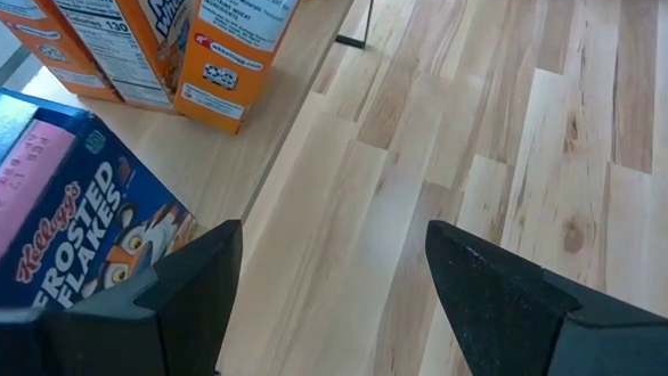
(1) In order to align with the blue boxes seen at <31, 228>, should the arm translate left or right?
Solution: For the blue boxes seen at <31, 228>, it's left.
